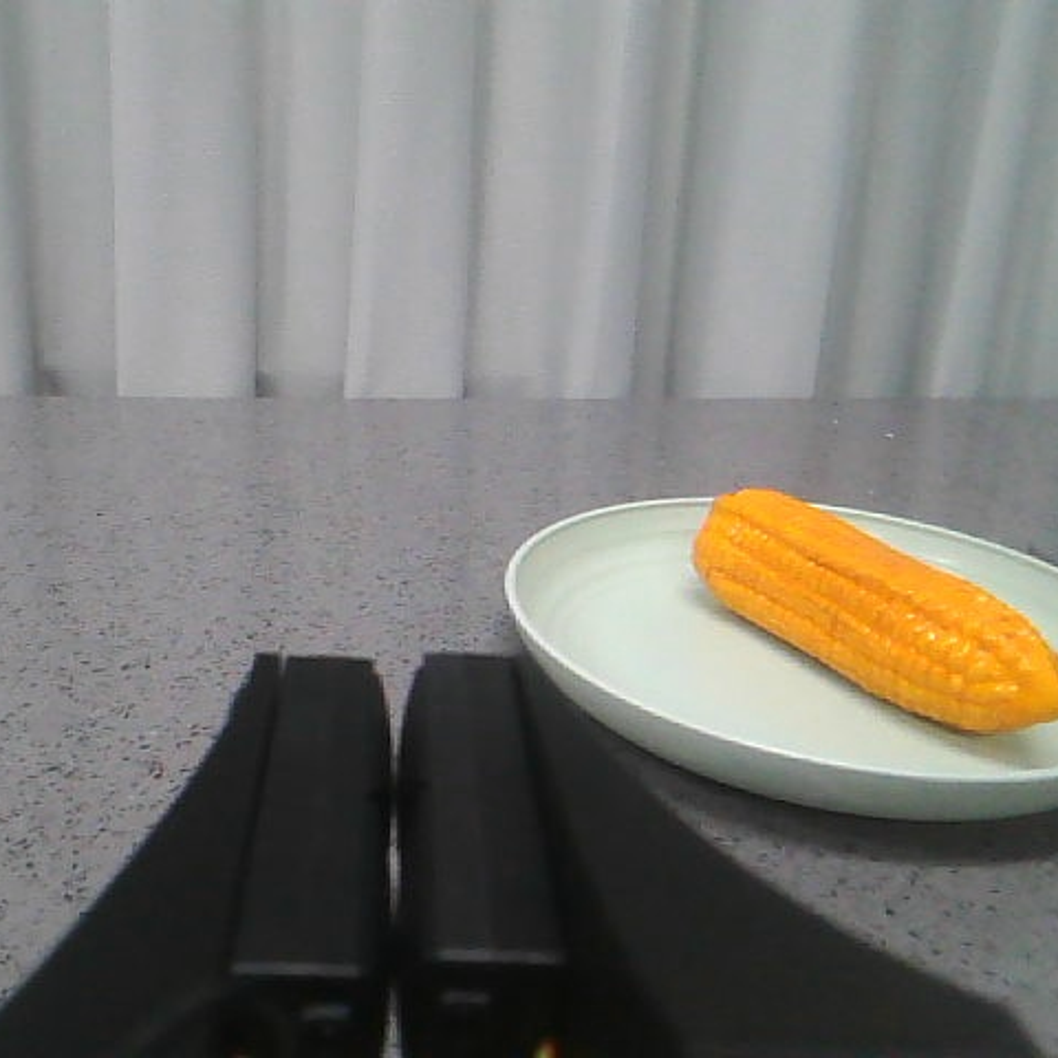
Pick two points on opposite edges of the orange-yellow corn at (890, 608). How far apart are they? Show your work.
Actual span ≈ 4.3 cm
Endpoints: (854, 682), (916, 557)
Span in the image = sqrt((916 - 854)^2 + (682 - 557)^2) = 140 px
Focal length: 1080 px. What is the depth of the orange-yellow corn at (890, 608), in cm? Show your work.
Depth = focal length * actual span / span in the image = 1080 * 4.3 / 140 = 33.2 cm
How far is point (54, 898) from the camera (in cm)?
24.8
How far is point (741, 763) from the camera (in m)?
0.268
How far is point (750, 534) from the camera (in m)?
0.372
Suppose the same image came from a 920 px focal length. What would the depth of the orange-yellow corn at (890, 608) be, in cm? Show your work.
Depth = focal length * actual span / span in the image = 920 * 4.3 / 140 = 28.3 cm
